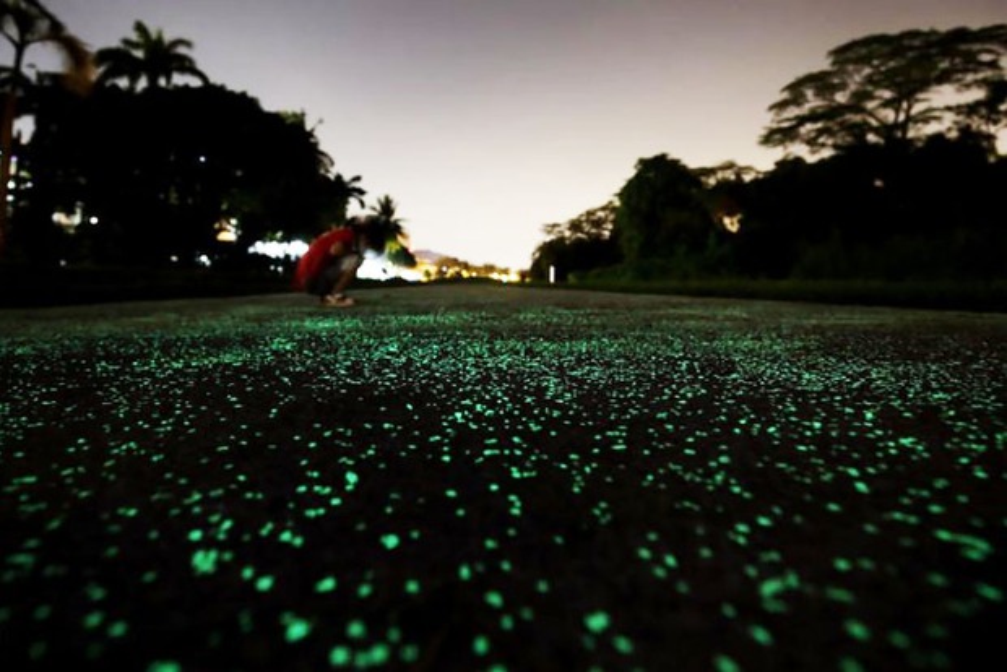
**Question:** Work out how far the red garment is from the camera's viewpoint.
**Answer:** Maybe 16.3 ft.

